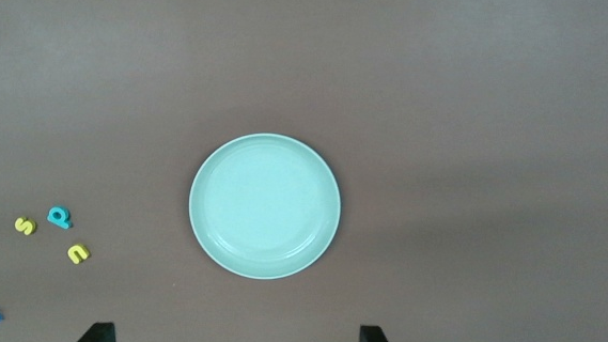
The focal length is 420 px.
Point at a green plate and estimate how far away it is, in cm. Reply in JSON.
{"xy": [264, 206], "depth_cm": 56.2}
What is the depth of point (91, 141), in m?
0.552
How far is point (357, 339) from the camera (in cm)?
60.3
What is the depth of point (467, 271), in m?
0.578
